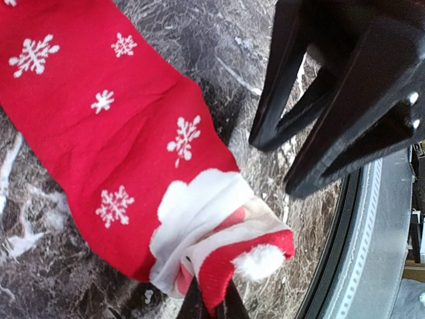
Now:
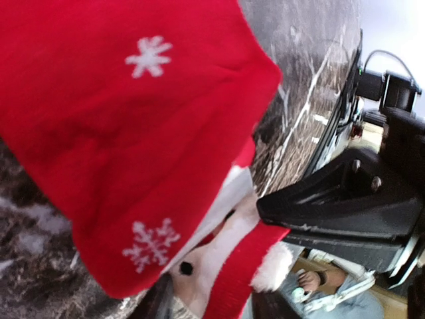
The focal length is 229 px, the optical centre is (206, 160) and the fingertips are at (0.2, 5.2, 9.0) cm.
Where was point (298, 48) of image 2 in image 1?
[254, 50]
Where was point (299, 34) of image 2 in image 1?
[250, 39]
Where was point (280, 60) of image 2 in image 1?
[235, 64]
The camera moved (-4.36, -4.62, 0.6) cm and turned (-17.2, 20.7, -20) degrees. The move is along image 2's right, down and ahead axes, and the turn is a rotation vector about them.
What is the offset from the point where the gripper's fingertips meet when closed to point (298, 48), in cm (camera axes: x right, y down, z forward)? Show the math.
In image 1: (254, 50)
Lens distortion: too large to triangulate
Depth: about 13.7 cm
Right of the camera: about 6.4 cm
Down from the camera: about -7.8 cm
From the fingertips = (right, down, depth) - fingertips = (6.4, -7.8, 13.7) - (0.2, 5.2, 9.0) = (6.2, -13.0, 4.7) cm
Between the fingers? no
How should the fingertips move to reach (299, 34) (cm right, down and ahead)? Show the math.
In image 1: (250, 39)
Lens distortion: too large to triangulate
Depth: about 13.1 cm
Right of the camera: about 6.4 cm
Down from the camera: about -8.6 cm
From the fingertips = (right, down, depth) - fingertips = (6.4, -8.6, 13.1) - (0.2, 5.2, 9.0) = (6.2, -13.8, 4.1) cm
Between the fingers? no
